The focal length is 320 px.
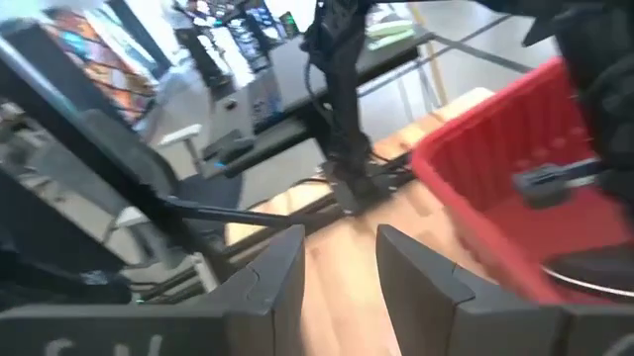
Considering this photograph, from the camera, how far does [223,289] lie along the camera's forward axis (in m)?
0.06

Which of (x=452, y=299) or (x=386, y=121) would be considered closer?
(x=452, y=299)

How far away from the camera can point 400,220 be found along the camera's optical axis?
25.26 inches

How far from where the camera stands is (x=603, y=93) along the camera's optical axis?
233mm

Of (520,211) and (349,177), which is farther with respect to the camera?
(349,177)

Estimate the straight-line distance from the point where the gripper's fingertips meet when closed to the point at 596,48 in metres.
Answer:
0.25

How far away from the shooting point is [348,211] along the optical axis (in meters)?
0.69

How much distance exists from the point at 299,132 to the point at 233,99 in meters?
0.55

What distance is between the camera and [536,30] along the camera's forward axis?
248 millimetres

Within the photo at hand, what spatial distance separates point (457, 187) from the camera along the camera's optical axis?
20.08 inches

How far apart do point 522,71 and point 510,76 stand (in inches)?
3.32

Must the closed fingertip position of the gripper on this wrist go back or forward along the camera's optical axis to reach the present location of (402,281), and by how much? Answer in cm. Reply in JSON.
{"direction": "back", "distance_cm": 2.6}

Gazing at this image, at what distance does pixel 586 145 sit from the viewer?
52.1 cm

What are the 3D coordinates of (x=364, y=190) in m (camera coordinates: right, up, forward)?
(0.106, -0.022, 0.691)

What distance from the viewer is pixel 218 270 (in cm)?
71.1

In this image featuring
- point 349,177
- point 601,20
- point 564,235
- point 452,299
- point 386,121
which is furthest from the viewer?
point 386,121

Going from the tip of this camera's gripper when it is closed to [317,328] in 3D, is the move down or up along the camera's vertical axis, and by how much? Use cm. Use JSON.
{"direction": "down", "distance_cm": 23.8}

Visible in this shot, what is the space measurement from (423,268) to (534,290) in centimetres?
27.0

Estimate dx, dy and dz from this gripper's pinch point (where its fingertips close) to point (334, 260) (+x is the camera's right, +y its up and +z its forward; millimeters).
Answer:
(29, -142, 531)

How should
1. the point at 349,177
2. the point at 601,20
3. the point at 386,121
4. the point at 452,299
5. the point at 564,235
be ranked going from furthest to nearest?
the point at 386,121 > the point at 349,177 > the point at 564,235 > the point at 601,20 > the point at 452,299

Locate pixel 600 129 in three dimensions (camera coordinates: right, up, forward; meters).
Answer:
(0.216, 0.039, 0.241)

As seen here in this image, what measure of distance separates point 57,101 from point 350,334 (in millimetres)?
568

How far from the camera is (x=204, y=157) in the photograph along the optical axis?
106.7 centimetres

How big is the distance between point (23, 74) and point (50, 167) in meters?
1.11

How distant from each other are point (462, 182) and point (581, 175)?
0.23 m

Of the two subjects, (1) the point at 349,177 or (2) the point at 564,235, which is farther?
(1) the point at 349,177

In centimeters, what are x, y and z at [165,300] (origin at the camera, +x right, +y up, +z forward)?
(-34.7, -28.1, 74.9)
